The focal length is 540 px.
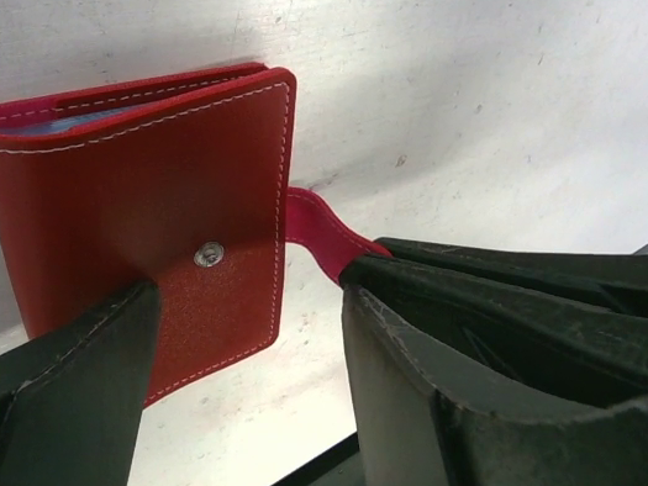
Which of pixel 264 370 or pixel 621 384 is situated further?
pixel 264 370

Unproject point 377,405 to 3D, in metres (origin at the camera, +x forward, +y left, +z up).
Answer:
(0.102, -0.010, -0.030)

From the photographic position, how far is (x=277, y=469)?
29.4 cm

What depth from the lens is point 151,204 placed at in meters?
0.124

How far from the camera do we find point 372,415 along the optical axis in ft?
0.352

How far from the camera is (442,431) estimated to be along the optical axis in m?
0.066

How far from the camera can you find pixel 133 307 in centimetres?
12.2

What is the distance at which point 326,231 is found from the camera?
16.0cm

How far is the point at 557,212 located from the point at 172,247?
28.0 centimetres

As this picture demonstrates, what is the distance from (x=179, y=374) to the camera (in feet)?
0.548

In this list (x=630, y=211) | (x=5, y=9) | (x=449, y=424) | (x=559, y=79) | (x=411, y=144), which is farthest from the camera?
(x=630, y=211)

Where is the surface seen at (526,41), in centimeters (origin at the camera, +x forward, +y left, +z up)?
(22.1, -8.0, 8.1)

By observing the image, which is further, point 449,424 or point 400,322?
point 400,322

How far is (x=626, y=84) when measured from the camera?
1.012ft

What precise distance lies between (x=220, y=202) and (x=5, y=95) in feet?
0.183

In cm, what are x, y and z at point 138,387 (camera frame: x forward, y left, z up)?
(12.5, 4.5, -3.5)

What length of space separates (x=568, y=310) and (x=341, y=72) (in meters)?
0.093

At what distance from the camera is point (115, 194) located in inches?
4.54

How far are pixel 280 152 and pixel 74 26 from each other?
59mm

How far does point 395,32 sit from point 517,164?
0.132 metres

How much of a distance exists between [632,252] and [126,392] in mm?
531

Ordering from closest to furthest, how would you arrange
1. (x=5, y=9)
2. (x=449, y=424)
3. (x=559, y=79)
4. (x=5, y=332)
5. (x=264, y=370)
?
(x=449, y=424), (x=5, y=9), (x=5, y=332), (x=264, y=370), (x=559, y=79)

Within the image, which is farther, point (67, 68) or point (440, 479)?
point (67, 68)
